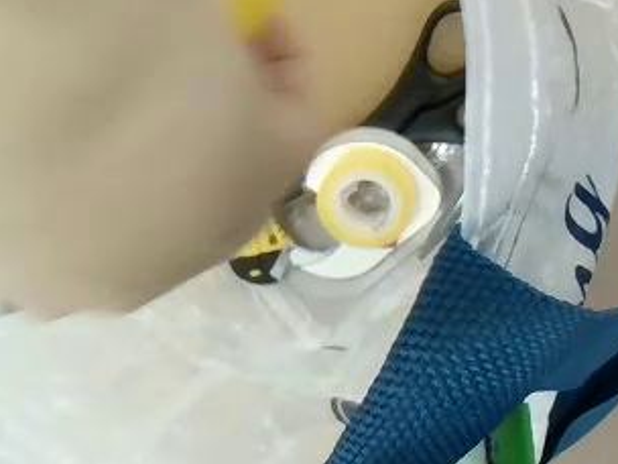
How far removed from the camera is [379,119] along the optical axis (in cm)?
35.4

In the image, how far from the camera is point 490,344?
0.101m

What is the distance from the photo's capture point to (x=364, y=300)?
360 mm

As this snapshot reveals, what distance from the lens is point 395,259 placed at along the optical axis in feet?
1.160

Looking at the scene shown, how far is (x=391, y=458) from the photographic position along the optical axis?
9.8 centimetres
